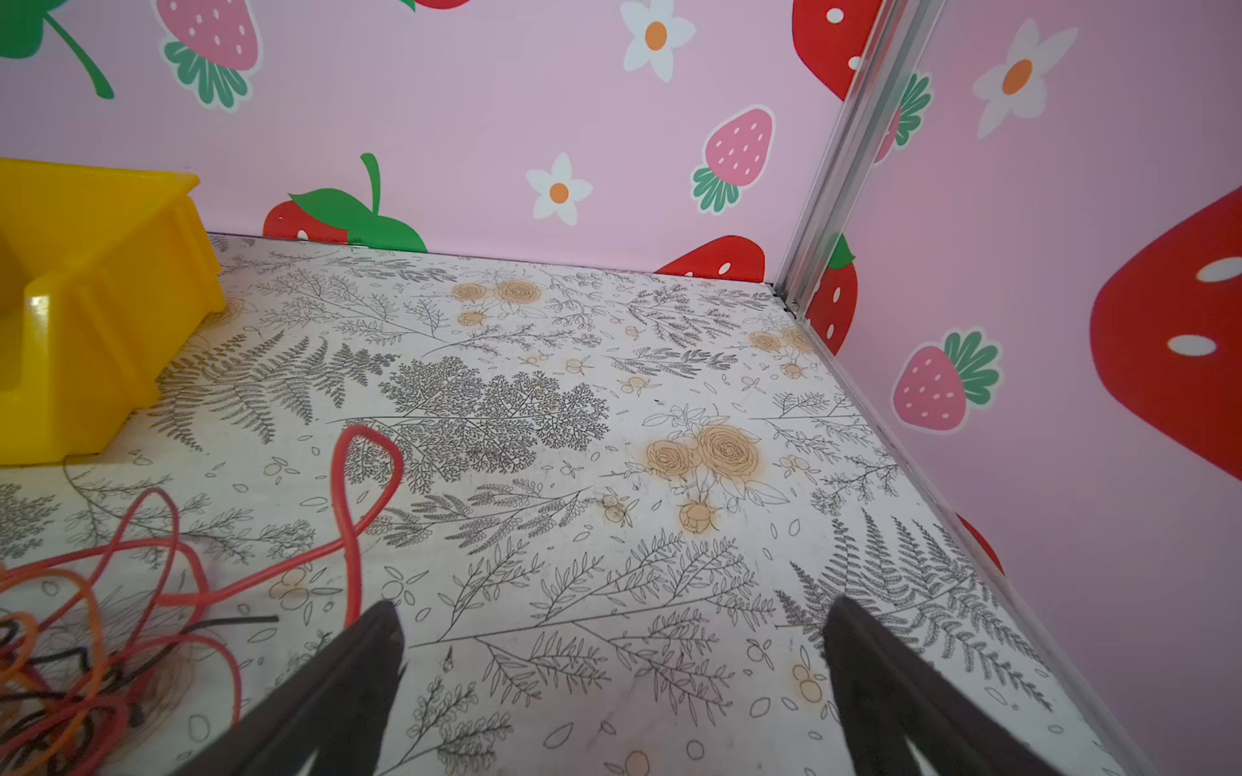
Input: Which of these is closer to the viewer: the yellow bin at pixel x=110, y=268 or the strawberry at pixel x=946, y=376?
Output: yellow bin
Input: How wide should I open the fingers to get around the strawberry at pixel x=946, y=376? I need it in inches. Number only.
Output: 2.1
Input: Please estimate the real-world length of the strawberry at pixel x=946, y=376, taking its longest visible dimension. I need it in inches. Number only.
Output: 3.5
